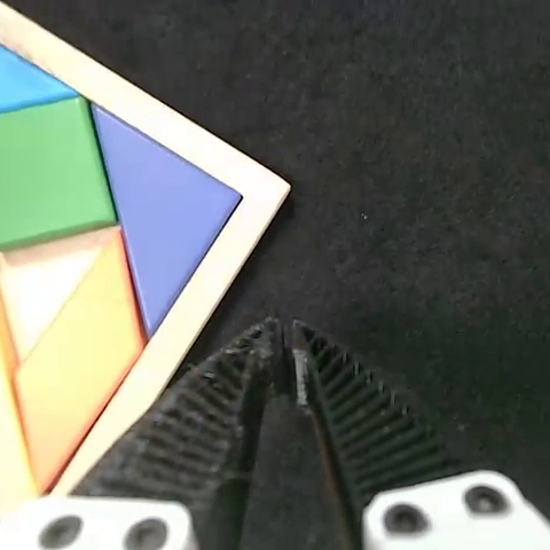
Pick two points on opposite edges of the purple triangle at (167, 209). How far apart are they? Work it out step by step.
Actual size ≈ 3.5 cm
Opposite edges: (119, 221), (237, 192)
Size in pixels = √((237 - 119)² + (221 - 192)²) = 122 px
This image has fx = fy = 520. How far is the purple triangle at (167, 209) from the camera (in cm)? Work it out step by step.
Depth = focal length × actual size / size in pixels = 520 × 3.5 / 122 = 14.9 cm
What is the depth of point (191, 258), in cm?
15.1
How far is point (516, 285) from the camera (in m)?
0.165
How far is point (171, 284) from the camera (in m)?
0.151
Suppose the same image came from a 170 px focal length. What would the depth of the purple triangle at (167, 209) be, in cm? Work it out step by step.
Depth = focal length × actual size / size in pixels = 170 × 3.5 / 122 = 4.9 cm
